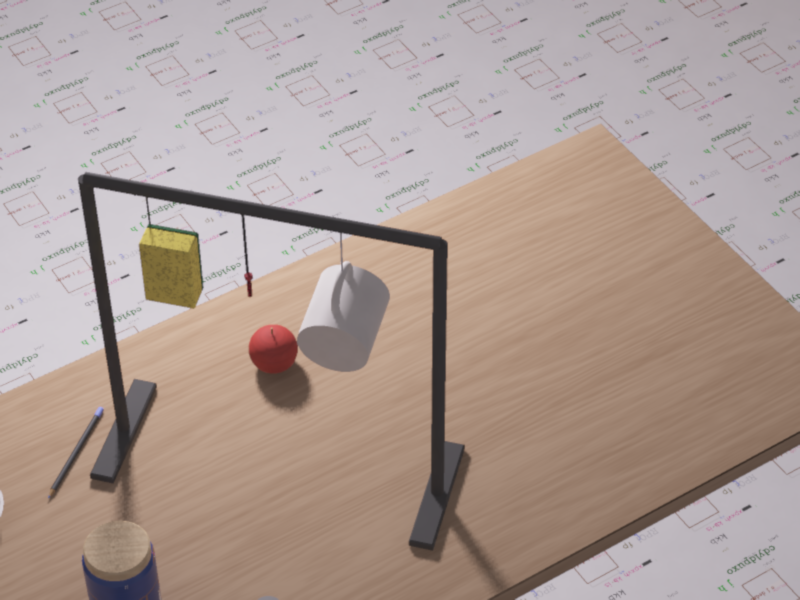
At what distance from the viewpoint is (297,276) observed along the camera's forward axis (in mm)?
2824

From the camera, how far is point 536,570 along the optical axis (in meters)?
2.495

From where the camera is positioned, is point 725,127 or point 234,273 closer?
point 234,273

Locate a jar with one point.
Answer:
[120, 563]

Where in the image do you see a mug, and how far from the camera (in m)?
(343, 318), 2.330 m

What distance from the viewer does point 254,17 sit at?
14.121ft

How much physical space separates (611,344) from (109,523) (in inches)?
28.66

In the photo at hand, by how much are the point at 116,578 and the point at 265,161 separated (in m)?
1.783

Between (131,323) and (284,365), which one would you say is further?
(131,323)

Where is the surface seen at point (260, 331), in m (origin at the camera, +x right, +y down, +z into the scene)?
(-0.176, 0.040, 2.683)

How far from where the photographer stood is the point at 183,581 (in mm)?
2486

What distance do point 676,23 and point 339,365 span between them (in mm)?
2103

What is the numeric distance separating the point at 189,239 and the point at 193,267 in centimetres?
3.3

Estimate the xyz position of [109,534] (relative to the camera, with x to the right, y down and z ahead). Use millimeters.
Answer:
(-321, 259, 2353)

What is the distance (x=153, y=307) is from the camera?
12.325 feet

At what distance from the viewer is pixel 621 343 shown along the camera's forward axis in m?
2.739

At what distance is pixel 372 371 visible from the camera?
270.8cm

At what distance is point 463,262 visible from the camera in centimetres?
284.0

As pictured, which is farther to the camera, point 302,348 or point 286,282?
point 286,282
